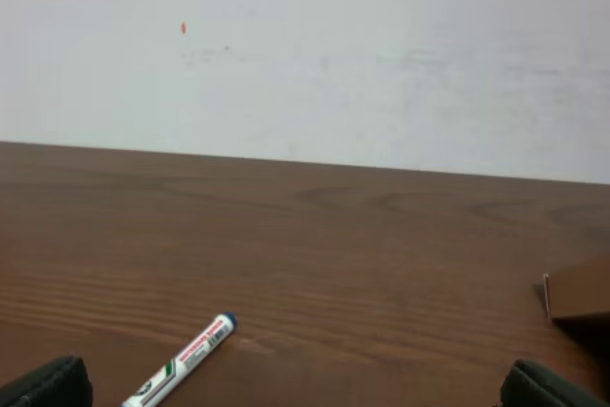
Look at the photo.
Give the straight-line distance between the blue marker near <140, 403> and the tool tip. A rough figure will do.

21 centimeters.

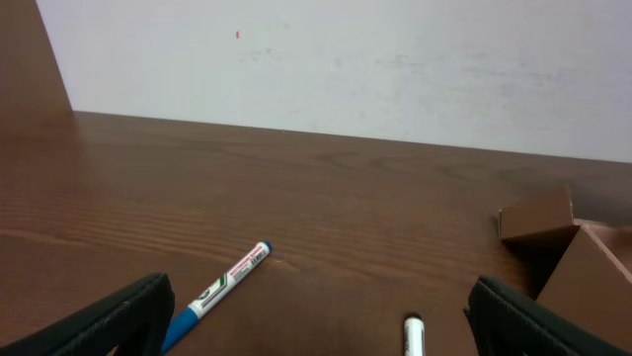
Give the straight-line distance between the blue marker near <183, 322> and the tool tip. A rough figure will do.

21 centimeters.

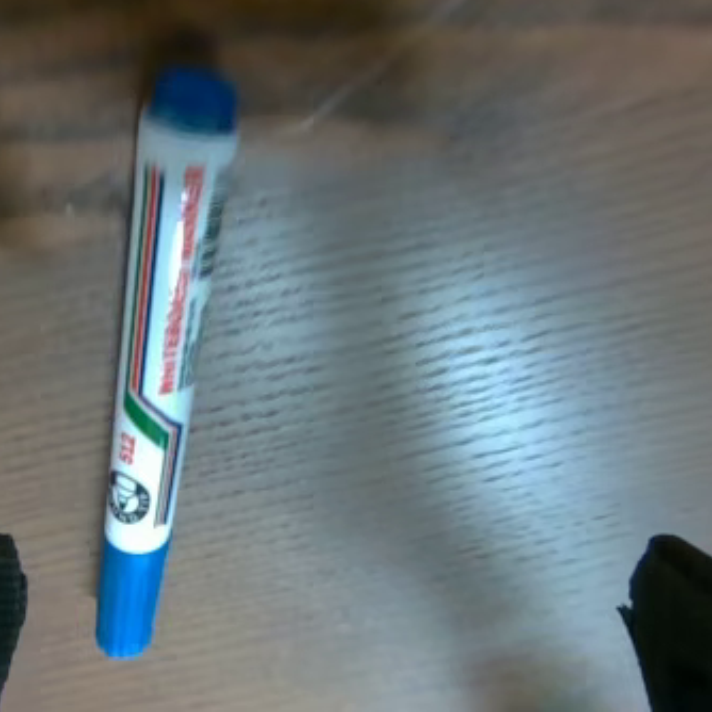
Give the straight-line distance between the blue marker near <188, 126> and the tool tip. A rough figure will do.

7 centimeters.

